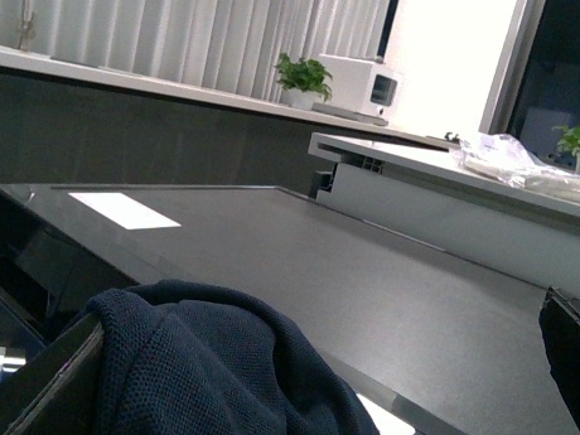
If I wanted my jaws lined up with the clothes at (218, 400), how far would I slide sideways (m)? Format: JSON Count right as positive.
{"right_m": -0.019}
To aim straight at the clothes at (218, 400), how far up or down in the gripper's frame should the gripper travel (m)? Format: JSON Positive means down.
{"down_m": 0.008}
Find the distance between the clothes at (218, 400) and the camera. [m] Format: JSON
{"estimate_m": 0.090}
